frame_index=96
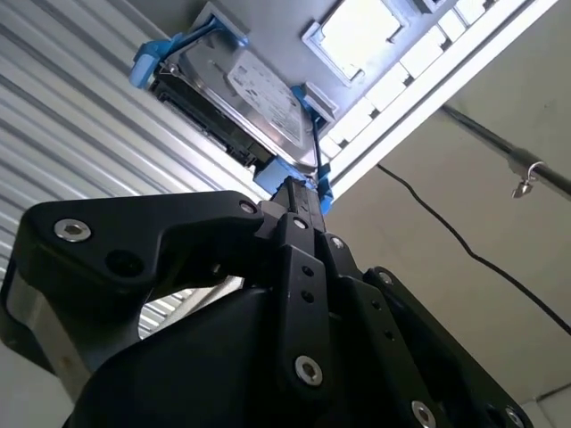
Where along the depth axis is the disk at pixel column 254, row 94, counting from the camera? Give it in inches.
8.2 inches
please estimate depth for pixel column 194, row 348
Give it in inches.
2.6 inches
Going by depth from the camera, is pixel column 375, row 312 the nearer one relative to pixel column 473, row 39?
yes
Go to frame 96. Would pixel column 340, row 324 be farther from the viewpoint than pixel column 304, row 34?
no
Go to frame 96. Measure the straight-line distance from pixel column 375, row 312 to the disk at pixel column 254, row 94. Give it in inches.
6.2 inches
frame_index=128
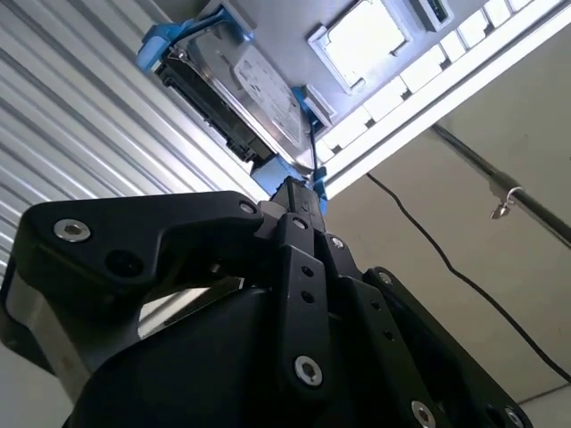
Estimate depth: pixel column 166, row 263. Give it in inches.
3.6 inches
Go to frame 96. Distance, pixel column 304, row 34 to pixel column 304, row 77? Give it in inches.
1.3 inches
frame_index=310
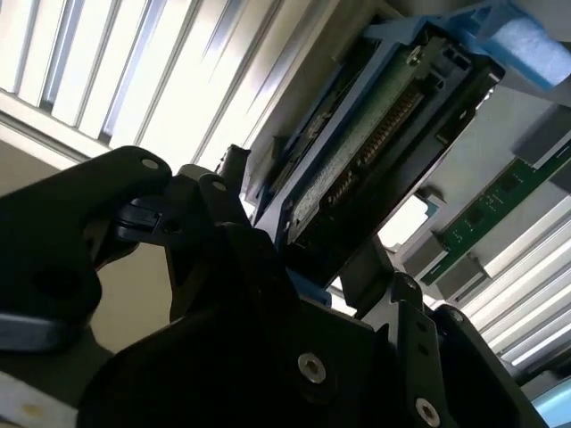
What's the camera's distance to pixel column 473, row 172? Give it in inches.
9.4 inches
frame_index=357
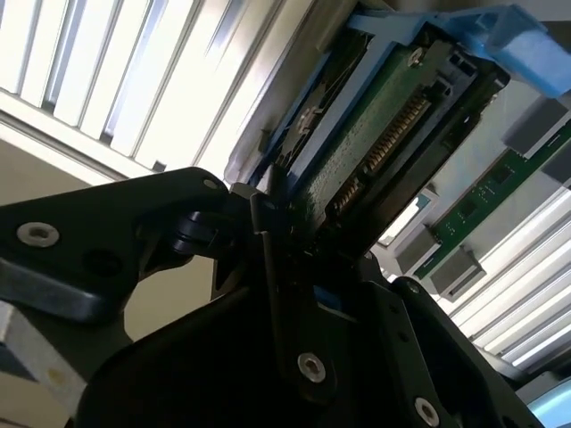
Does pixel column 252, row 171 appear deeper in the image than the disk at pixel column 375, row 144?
yes
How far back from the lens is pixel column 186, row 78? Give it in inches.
8.8 inches
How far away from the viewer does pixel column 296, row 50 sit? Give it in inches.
8.2 inches
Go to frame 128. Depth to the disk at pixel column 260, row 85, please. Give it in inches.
8.6 inches
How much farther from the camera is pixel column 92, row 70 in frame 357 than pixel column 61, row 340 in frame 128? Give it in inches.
6.3 inches
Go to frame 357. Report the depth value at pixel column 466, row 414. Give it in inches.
3.3 inches
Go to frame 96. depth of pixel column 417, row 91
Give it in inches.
12.4 inches
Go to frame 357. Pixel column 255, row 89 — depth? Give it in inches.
8.9 inches
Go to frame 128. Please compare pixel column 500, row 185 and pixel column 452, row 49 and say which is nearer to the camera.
pixel column 452, row 49
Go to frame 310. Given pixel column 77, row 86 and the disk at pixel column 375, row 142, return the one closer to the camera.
the disk at pixel column 375, row 142
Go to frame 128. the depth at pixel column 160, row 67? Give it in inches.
6.1 inches
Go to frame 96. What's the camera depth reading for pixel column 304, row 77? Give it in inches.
11.8 inches
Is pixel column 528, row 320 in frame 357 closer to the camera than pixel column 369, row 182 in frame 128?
yes
